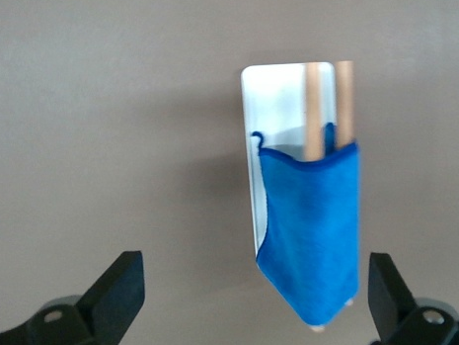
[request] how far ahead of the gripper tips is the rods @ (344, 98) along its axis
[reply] 20.3 centimeters
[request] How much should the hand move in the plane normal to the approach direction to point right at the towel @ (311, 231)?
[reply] right 3.8 centimeters, down 4.2 centimeters
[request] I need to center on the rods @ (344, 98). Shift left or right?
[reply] right
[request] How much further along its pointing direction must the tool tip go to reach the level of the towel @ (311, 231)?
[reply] 17.4 centimeters
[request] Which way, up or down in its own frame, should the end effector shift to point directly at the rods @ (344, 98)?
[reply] up
